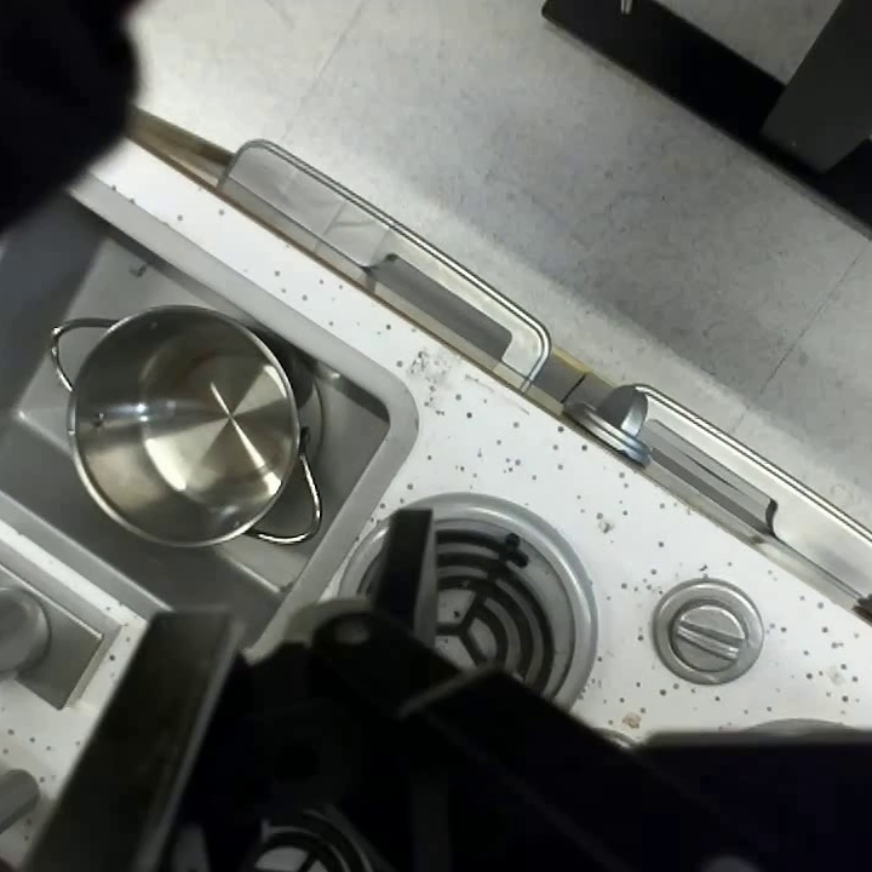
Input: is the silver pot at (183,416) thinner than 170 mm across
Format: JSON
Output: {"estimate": true}
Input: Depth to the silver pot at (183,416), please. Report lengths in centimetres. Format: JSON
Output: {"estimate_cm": 50.4}
